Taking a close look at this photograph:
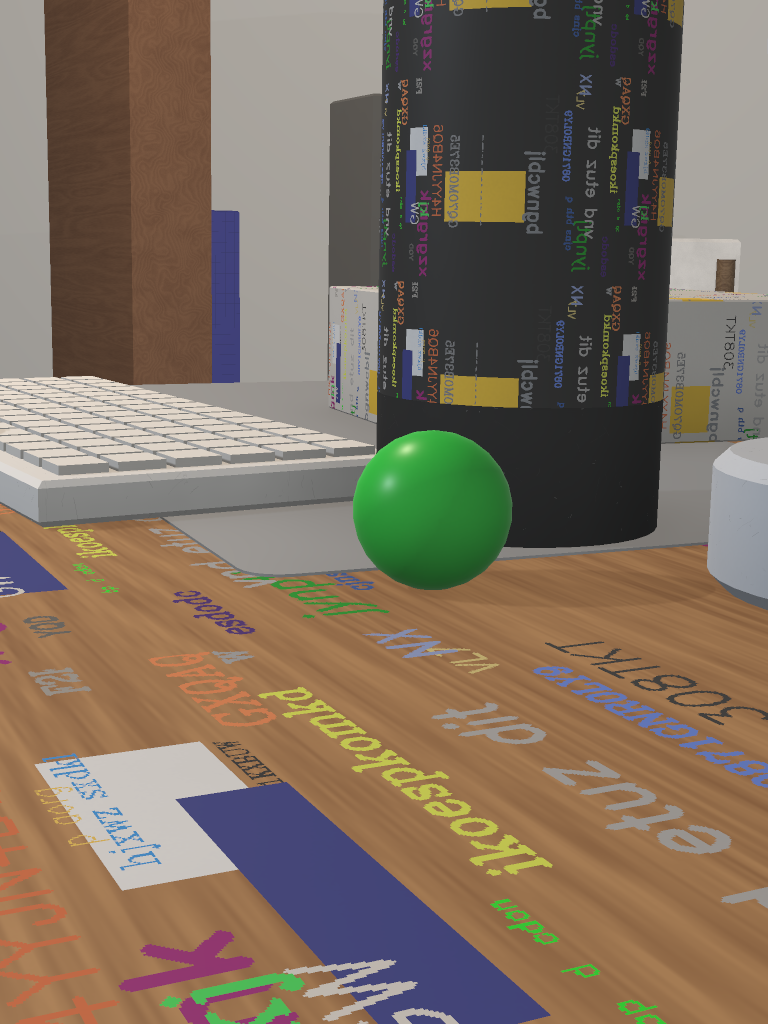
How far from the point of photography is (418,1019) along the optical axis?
6.36 inches

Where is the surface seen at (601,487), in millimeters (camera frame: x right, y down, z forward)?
(62, -7, 416)

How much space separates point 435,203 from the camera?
0.406 m

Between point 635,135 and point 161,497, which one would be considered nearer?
point 635,135

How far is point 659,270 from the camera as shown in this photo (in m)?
0.420

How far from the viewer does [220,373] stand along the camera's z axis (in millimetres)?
3198

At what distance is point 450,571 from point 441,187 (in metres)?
0.118

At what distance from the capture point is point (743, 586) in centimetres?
35.1

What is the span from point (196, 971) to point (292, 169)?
397.4 cm

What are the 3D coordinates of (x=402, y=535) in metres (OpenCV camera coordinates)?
(0.004, 0.006, 0.345)

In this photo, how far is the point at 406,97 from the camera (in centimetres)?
41.1

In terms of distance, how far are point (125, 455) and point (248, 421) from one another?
10.0 cm

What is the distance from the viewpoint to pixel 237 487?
1.509 feet

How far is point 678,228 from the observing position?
12.466 ft

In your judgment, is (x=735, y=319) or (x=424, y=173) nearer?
(x=424, y=173)

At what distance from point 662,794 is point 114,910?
9.0cm

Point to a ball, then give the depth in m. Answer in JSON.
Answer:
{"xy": [432, 510], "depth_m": 0.343}

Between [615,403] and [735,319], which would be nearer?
[615,403]
